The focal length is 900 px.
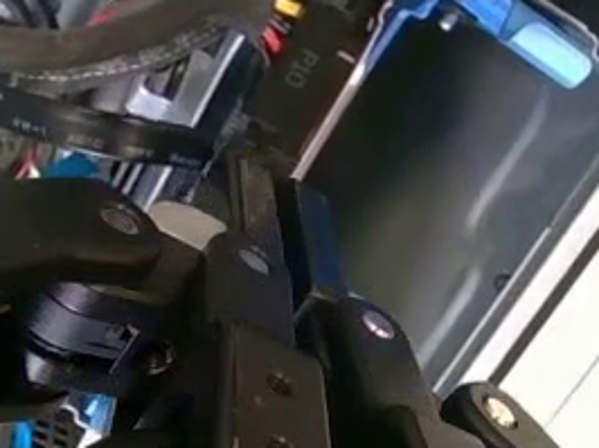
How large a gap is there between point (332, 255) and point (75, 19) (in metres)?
0.18

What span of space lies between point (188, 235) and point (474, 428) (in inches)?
1.84

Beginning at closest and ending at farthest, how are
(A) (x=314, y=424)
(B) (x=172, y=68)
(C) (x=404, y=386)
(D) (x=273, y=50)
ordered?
(A) (x=314, y=424) < (C) (x=404, y=386) < (D) (x=273, y=50) < (B) (x=172, y=68)

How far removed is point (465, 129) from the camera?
0.23m

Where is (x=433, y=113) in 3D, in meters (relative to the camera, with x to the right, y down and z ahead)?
(0.036, -0.030, 0.246)

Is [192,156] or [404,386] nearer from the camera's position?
[404,386]

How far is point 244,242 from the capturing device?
12.6 cm

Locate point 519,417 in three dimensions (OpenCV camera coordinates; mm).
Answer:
(29, 26, 119)

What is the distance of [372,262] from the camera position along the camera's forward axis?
237 mm

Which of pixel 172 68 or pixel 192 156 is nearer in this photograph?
pixel 192 156

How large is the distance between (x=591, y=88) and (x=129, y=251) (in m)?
0.11

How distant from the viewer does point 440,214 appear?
0.722 ft

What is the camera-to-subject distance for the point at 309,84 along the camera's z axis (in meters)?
0.16

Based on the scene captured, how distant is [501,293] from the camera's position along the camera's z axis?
0.594 feet

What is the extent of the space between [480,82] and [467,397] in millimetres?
130

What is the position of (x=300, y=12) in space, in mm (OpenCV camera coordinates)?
(0, -36, 154)

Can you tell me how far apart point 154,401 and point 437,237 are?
126 millimetres

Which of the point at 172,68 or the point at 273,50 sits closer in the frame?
the point at 273,50

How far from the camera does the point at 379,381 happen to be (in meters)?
0.11

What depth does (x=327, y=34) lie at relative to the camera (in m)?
0.16

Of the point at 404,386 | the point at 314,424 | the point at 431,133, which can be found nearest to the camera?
the point at 314,424

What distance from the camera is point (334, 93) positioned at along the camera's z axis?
0.547 feet

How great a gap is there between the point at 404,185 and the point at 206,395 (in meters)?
0.16
